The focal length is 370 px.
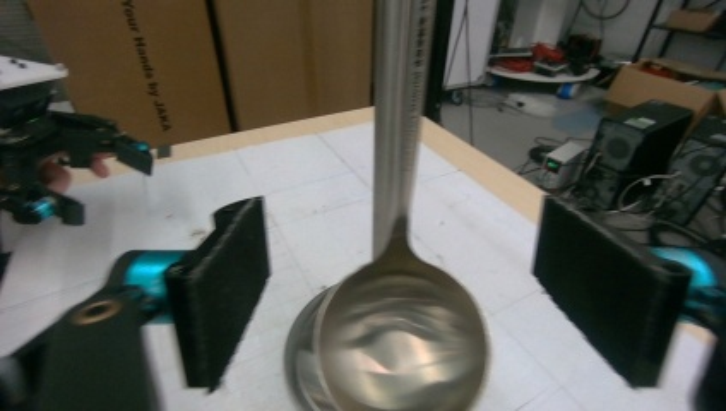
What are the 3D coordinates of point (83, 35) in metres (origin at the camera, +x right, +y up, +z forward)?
(-1.137, 0.692, 1.503)

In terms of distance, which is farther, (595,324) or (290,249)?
(290,249)

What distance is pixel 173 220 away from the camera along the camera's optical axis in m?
0.417

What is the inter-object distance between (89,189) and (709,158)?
1.738 metres

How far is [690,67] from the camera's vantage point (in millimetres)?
2224

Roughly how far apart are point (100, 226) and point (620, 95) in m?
2.668

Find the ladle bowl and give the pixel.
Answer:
(403,341)

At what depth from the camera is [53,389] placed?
0.044 metres

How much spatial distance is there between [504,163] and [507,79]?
50.91 inches

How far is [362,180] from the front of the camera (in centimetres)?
48.7

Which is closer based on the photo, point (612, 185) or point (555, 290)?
point (555, 290)

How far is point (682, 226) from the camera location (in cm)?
139.8

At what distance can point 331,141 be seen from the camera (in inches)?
22.79

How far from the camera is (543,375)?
0.890 ft

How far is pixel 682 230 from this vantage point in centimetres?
135.6

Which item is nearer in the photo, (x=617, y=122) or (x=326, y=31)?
(x=617, y=122)

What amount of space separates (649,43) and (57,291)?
3.549 metres

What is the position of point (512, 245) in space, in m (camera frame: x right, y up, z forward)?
(0.156, -0.042, 0.386)
